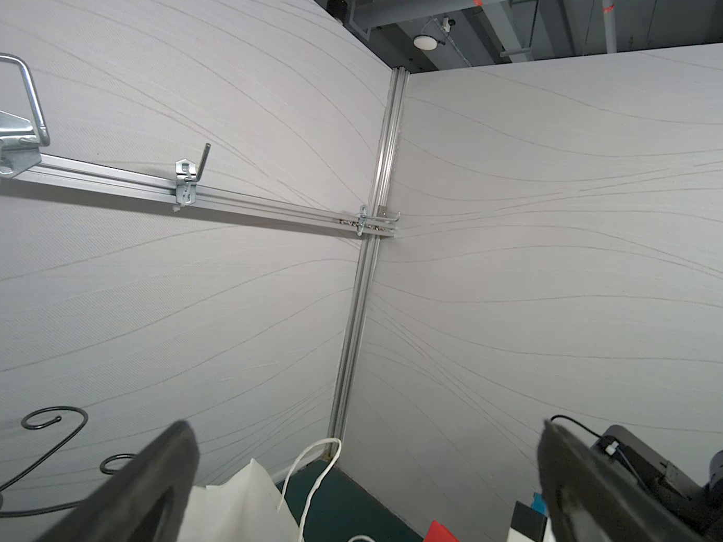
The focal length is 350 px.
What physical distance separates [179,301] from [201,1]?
41.7cm

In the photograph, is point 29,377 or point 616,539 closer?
point 616,539

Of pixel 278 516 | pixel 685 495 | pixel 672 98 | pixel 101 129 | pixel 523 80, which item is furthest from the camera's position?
pixel 523 80

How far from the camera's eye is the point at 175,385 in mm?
588

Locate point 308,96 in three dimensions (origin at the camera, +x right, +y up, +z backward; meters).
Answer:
(-0.102, 0.318, -0.660)

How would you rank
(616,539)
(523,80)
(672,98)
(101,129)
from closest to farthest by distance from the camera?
(616,539) → (101,129) → (672,98) → (523,80)

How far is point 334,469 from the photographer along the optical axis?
876mm

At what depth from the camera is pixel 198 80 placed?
503 mm

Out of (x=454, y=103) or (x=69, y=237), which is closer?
(x=69, y=237)

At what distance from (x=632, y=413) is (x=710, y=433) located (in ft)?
0.30

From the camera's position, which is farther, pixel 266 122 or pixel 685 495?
pixel 266 122

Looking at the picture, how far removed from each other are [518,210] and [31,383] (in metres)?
0.79

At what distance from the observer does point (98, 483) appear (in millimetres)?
530

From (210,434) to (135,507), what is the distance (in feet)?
2.20

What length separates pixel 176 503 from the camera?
0.303ft

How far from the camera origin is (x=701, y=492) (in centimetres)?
31.9

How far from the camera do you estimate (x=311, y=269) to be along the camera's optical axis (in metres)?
0.77

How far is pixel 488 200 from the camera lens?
2.390 feet

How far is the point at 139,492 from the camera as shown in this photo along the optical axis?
0.08 metres

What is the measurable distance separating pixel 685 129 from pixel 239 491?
2.631 feet

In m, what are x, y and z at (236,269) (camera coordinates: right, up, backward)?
(-0.222, 0.004, -0.626)

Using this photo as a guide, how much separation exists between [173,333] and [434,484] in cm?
61.0

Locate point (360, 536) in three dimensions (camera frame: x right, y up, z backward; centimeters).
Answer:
(-0.2, -47.5, -71.0)
